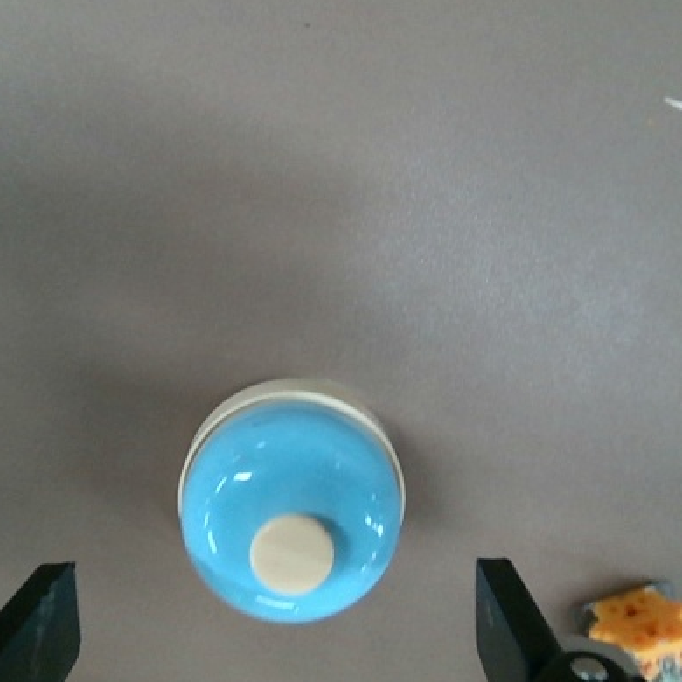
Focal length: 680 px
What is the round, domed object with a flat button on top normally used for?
It looks like a call bell, which is pressed to make a ring and get someone's attention.
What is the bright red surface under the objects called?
The surface isn't red; it's grey.
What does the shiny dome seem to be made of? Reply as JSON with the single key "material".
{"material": "painted metal"}
check: width of the blue bell seen at (292, 501) < 10 cm? Write 1 for yes and 0 for no.
1
